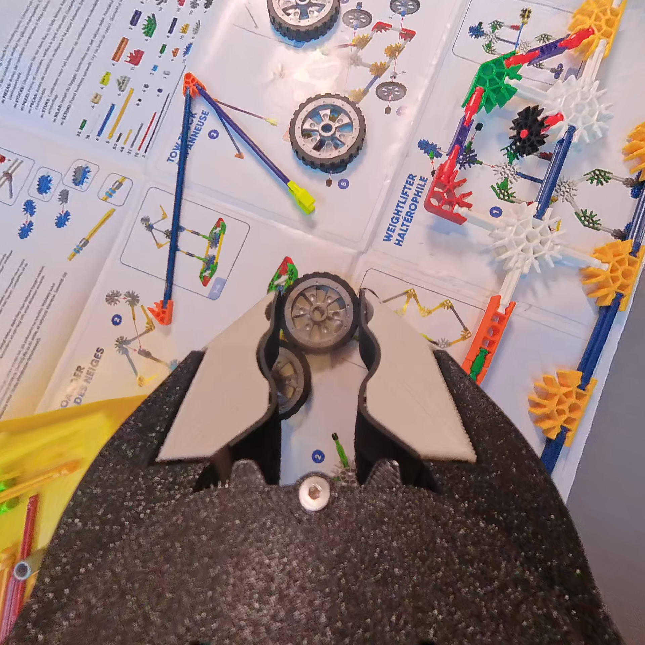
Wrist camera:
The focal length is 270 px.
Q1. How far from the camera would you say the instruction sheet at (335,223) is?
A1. 0.160 m

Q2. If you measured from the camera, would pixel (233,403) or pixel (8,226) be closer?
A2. pixel (233,403)

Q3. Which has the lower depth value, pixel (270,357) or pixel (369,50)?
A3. pixel (270,357)

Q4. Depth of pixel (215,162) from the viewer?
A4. 0.167 m

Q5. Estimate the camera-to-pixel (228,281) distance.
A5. 0.161 m

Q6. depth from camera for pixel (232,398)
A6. 0.076 m

